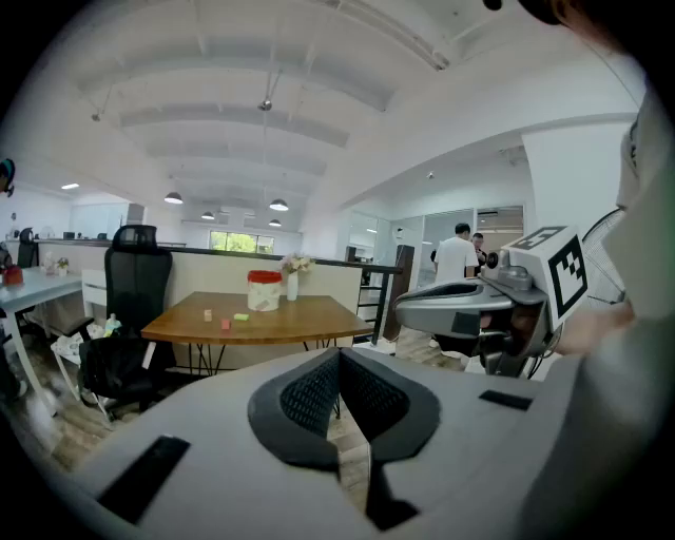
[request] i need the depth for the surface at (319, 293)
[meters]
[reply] Approx. 1.246 m.
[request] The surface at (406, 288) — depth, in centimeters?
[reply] Approx. 174.8 cm.
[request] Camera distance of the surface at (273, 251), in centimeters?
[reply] Approx. 621.5 cm.
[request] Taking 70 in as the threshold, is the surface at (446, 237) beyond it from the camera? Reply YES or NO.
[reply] YES.
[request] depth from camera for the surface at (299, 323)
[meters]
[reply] Approx. 0.706 m.
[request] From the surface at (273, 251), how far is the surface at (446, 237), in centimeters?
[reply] Approx. 594.4 cm.
